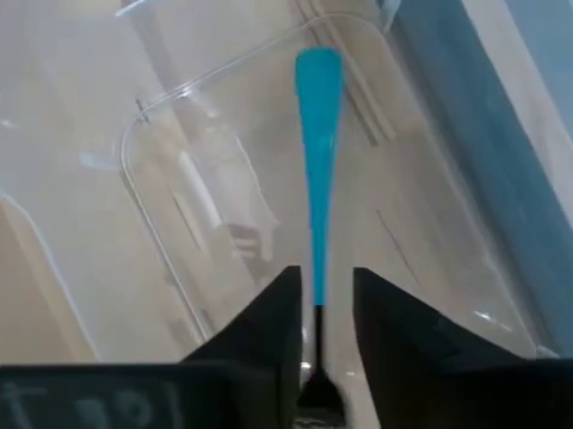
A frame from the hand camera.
From the viewpoint of this photo, the teal fork seen at (318, 179) is 0.145 m away.
Between the spot at (185, 109) and the spot at (414, 399), the one lying at greater depth is the spot at (185, 109).
From the viewpoint of this photo, the spot at (43, 145) is 0.164 m away.
The camera sees the spot at (554, 134) at a depth of 0.127 m.
Looking through the camera, the spot at (405, 49) is about 0.145 m away.
The real-world distance between the teal fork seen at (318, 179) and the spot at (43, 145) is approximately 0.117 m.
